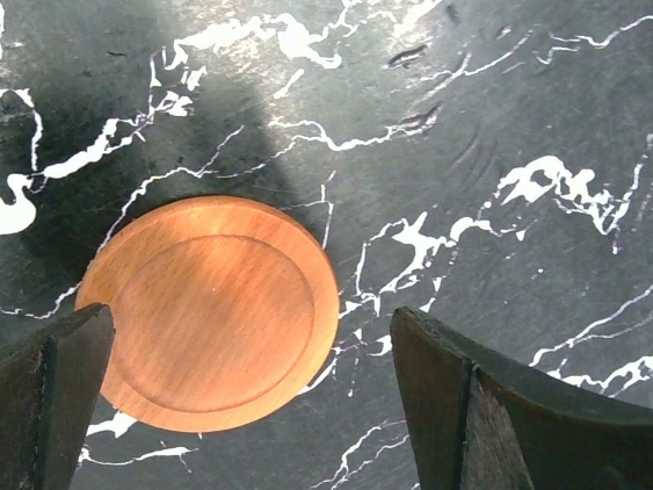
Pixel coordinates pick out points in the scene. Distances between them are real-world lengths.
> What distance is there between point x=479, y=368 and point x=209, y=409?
0.117 meters
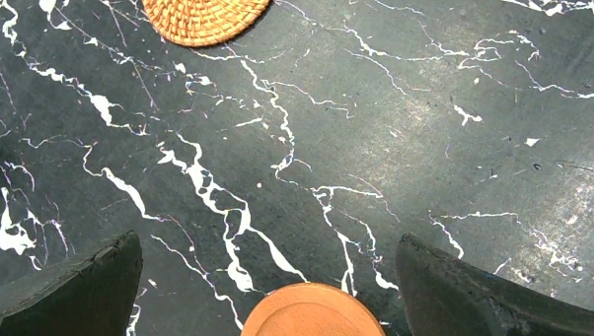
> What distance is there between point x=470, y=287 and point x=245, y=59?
0.219 meters
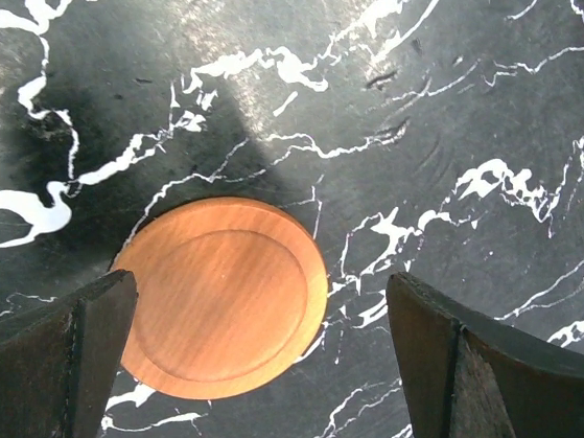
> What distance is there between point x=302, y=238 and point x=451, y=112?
0.082 meters
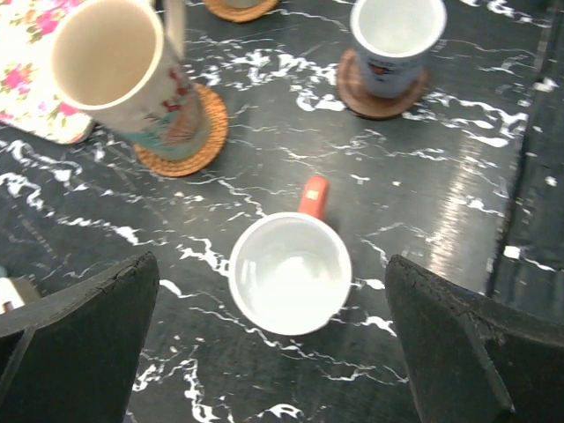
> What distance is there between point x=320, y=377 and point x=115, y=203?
0.273 meters
